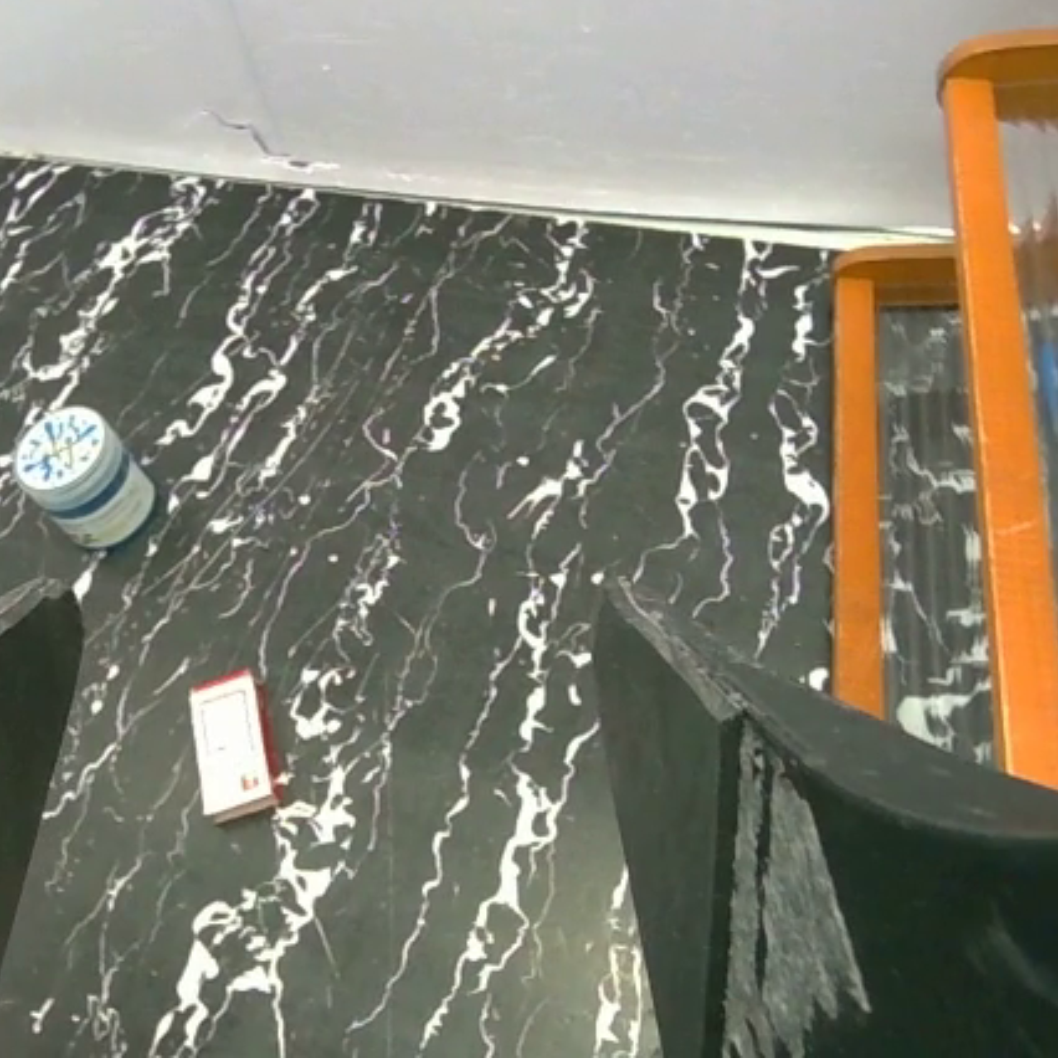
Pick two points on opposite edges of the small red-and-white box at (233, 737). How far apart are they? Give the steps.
Real size ≈ 7.6 cm
Edge pixels: (226, 675), (243, 813)
Size in the image = sqrt((243 - 226)^2 + (813 - 675)^2) = 139 px
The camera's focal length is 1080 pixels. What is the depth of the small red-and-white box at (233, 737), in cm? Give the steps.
Depth = focal length * real size / size in the image = 1080 * 7.6 / 139 = 59.1 cm
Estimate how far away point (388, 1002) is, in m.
0.497
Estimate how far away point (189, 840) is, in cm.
56.8
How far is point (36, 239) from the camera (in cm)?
89.1
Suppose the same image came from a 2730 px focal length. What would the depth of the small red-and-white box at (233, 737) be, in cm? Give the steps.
Depth = focal length * real size / size in the image = 2730 * 7.6 / 139 = 149.3 cm
